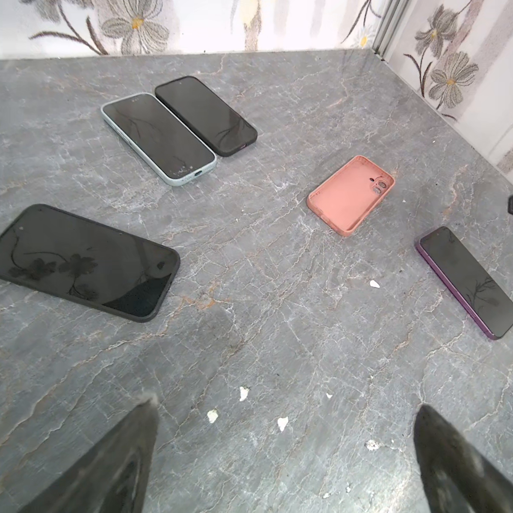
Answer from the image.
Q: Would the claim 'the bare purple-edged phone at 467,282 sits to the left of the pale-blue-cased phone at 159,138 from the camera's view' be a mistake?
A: Yes.
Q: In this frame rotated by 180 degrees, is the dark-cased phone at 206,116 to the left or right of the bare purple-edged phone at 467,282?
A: Right.
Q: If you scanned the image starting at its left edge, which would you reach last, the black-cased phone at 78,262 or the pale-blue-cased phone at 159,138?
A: The pale-blue-cased phone.
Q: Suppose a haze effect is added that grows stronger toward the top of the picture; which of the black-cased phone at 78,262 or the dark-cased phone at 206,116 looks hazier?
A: The dark-cased phone.
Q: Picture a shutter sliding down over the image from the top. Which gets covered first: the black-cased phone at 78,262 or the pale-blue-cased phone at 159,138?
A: The pale-blue-cased phone.
